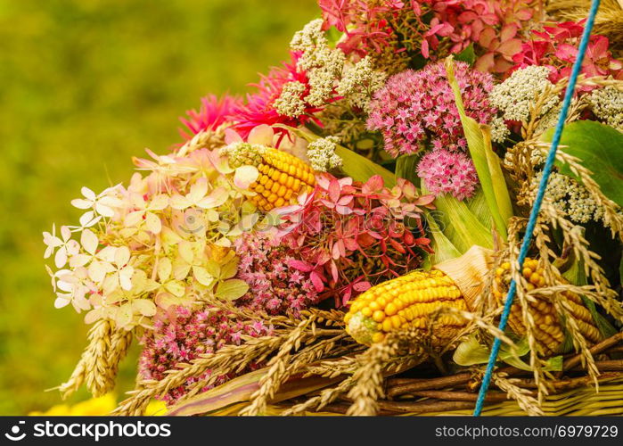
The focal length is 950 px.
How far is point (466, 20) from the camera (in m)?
0.724
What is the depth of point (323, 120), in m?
0.776
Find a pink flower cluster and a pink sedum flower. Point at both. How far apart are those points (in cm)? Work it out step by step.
Pink flower cluster: at (355, 235), depth ≈ 65.9 cm
Pink sedum flower: at (192, 343), depth ≈ 66.0 cm
Offset across the image ≈ 13.6 cm
Depth offset = 66.0 − 65.9 = 0.1 cm
Straight-line distance = √(offset across the image² + depth offset²) = √(13.6² + 0.1²) = 13.6 cm
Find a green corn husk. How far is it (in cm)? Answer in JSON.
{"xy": [483, 161], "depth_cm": 66.0}
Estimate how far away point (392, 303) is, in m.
0.613
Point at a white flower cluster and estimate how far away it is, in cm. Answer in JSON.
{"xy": [326, 75], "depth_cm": 70.9}
